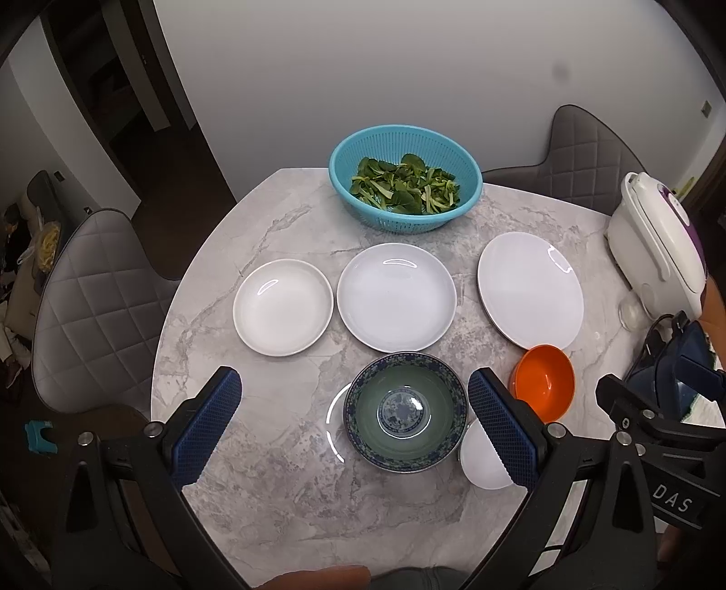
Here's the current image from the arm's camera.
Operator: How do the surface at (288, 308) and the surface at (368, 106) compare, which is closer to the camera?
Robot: surface at (288, 308)
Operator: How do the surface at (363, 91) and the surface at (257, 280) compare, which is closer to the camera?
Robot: surface at (257, 280)
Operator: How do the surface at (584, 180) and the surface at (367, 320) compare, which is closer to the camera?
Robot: surface at (367, 320)
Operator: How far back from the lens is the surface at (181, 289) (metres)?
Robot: 0.442
